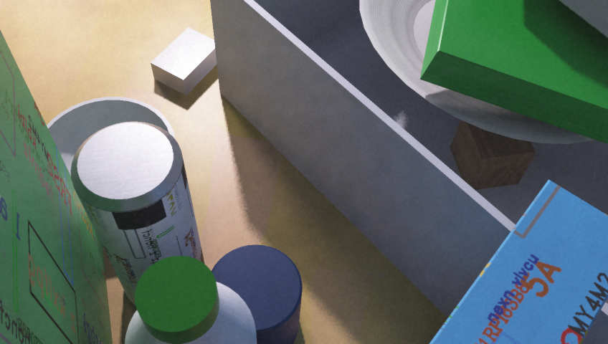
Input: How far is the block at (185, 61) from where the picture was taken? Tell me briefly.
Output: The scene depth at the block at (185, 61) is 49.2 centimeters.
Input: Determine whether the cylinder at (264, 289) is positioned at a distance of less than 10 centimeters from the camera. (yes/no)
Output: No.
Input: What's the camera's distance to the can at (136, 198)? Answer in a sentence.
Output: The distance between the lens and the can at (136, 198) is 28.5 centimeters.
